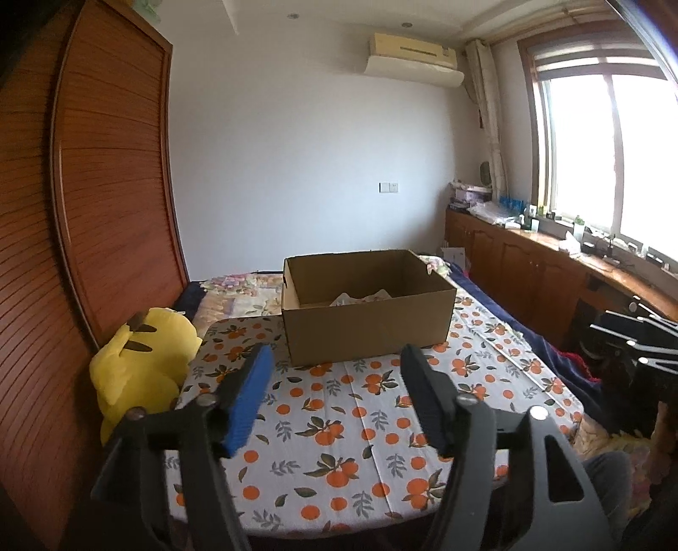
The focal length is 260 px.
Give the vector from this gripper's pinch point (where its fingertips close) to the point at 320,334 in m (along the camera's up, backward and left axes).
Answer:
(-0.051, -0.284, 0.027)

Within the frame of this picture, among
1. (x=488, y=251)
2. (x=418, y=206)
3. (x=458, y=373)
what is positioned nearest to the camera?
(x=458, y=373)

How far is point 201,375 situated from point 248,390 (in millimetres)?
408

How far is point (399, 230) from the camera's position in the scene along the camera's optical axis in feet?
7.56

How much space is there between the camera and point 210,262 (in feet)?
7.10

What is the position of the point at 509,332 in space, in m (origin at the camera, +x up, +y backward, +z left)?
(-0.116, -0.486, -0.389)

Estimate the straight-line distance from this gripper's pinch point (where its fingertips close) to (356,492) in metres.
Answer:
0.24

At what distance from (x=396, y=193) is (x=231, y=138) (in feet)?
4.90

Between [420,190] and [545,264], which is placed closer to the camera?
[545,264]

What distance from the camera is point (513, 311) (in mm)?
1500

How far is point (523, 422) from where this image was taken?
0.06 m

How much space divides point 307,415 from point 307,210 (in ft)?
6.41

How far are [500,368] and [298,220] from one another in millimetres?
1981

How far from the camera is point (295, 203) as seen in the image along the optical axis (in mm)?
2083

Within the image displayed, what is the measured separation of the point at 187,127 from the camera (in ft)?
5.39

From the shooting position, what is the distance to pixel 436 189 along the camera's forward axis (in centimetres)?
218.7

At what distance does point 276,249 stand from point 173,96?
5.764 ft

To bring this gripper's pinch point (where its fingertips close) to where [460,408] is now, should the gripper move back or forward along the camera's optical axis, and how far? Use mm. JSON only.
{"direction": "back", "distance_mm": 57}

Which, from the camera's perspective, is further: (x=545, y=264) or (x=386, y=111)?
(x=386, y=111)

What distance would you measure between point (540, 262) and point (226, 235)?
2.38 metres

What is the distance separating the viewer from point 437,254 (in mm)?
2282

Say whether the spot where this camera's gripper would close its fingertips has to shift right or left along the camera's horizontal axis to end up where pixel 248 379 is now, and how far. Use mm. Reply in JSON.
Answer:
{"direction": "left", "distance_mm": 34}

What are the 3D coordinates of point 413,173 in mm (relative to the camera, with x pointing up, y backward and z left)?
(952, -2110, -676)

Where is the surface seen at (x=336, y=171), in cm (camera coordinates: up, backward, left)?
(90.3, -202.4, 0.9)

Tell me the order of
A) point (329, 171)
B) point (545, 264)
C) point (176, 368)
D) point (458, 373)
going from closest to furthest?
point (458, 373)
point (176, 368)
point (545, 264)
point (329, 171)

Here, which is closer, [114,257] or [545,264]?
[114,257]

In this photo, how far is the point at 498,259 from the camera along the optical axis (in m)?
1.63
